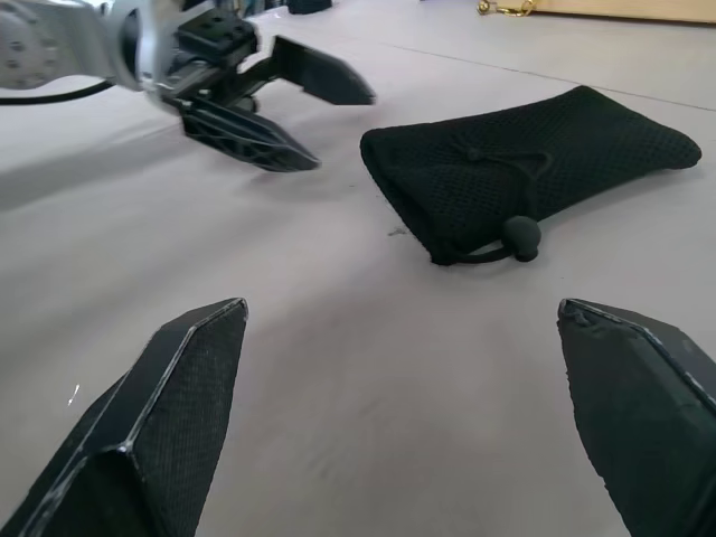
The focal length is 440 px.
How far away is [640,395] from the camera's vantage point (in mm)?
69

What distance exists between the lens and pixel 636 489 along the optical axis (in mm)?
69

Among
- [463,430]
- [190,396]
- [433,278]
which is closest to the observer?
[190,396]

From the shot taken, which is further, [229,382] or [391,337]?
[391,337]

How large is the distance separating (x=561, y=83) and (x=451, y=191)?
6.75 inches

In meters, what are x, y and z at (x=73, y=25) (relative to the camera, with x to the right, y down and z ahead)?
(-0.154, -0.134, 0.241)

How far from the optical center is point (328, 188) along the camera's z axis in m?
0.232

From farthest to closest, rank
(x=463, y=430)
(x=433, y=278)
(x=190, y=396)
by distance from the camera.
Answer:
(x=433, y=278)
(x=463, y=430)
(x=190, y=396)

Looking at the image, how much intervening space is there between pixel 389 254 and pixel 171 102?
0.144 meters

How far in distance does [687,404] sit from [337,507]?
85mm

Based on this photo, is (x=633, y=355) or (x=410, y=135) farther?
(x=410, y=135)

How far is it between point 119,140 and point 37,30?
0.267 ft

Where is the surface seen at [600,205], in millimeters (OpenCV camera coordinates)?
(112, -28, 197)

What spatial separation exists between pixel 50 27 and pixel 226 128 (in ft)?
0.388

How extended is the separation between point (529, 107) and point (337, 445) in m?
0.209

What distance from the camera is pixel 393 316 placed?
0.538 feet

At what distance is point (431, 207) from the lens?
18.9cm

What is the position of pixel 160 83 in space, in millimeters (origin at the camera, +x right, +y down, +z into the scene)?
(-102, -98, 232)

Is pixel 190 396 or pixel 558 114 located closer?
pixel 190 396

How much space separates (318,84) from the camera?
0.923 ft

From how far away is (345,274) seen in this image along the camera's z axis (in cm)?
18.5

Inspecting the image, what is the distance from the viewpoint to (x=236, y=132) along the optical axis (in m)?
0.228

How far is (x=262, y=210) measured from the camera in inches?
8.83
